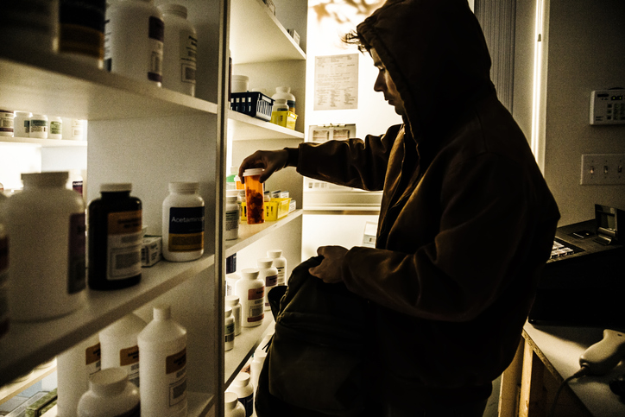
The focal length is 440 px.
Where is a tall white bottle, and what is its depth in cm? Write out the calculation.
Position in the image: (123, 345)
Endpoints: (123, 317), (128, 379)
Apparent size = √((128 - 123)² + (379 - 317)²) = 62 px
Real size ≈ 12.5 cm
Distance from the camera = focal length × real size / apparent size = 440 × 12.5 / 62 = 88.7 cm
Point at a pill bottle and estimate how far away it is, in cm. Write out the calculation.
Position in the image: (45, 248)
Endpoints: (43, 319), (47, 173)
Apparent size = √((47 - 43)² + (319 - 173)²) = 146 px
Real size ≈ 20.6 cm
Distance from the camera = focal length × real size / apparent size = 440 × 20.6 / 146 = 62.1 cm
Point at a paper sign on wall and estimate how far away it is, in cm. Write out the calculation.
Position in the image: (336, 82)
Endpoints: (333, 109), (339, 55)
Apparent size = √((339 - 333)² + (109 - 55)²) = 54 px
Real size ≈ 25.8 cm
Distance from the camera = focal length × real size / apparent size = 440 × 25.8 / 54 = 210.2 cm
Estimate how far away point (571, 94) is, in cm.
179.7
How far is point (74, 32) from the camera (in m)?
0.600
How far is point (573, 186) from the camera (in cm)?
182.6
